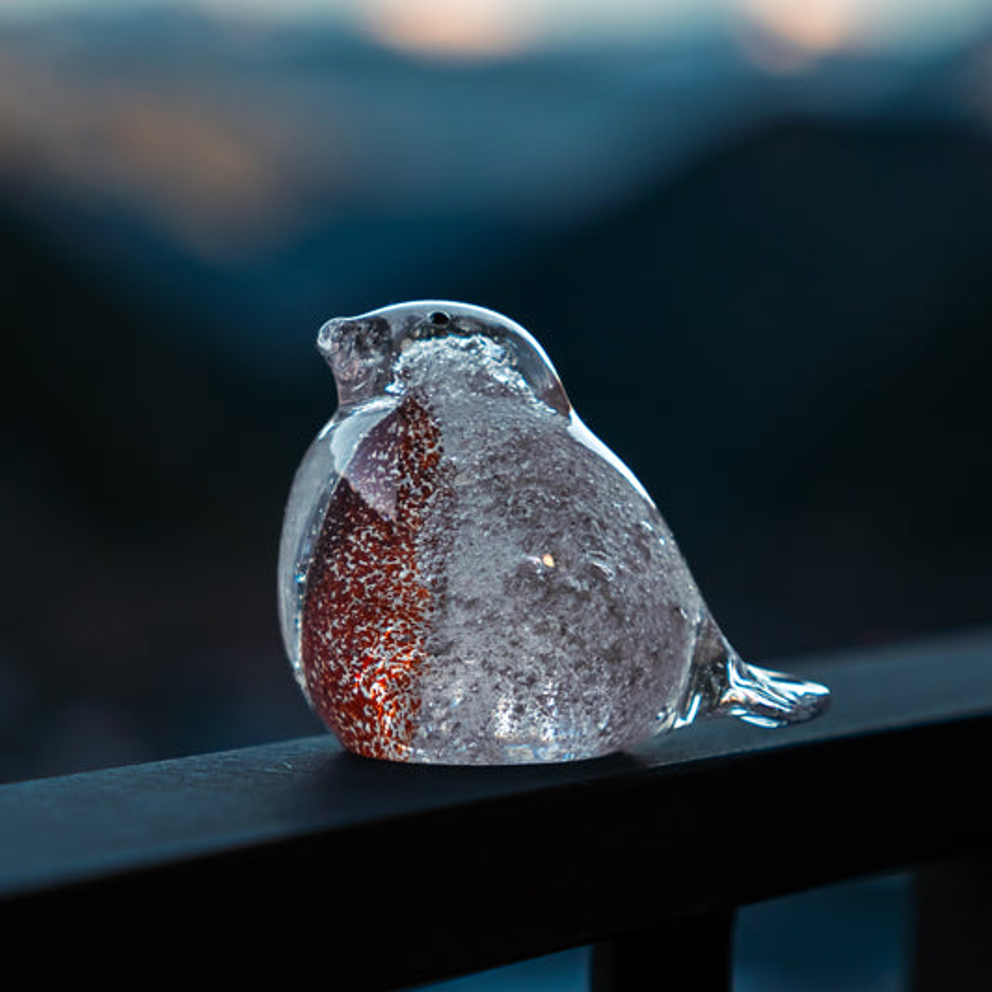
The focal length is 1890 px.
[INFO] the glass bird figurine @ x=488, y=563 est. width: 0.060 m
